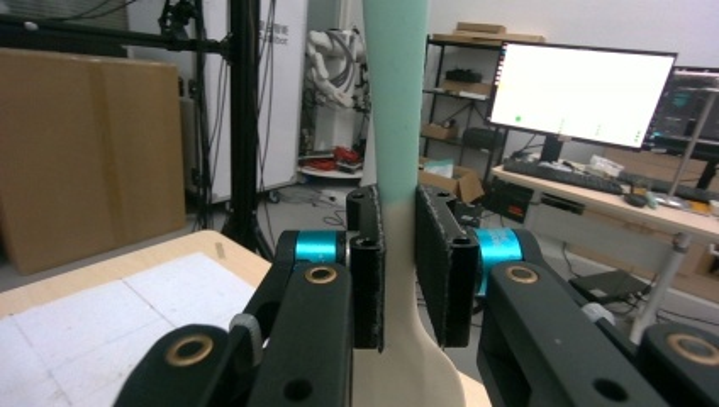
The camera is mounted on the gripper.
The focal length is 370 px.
Looking through the camera, the surface at [161, 280] is about 2 feet away.
distance from the surface at [506, 34] to the surface at [451, 167] is roughly 4 feet
The distance separating the surface at [679, 277] and the surface at [161, 280] is roughly 8 feet.
The estimated distance from the surface at [116, 36] to the surface at [63, 160] is 3 feet.
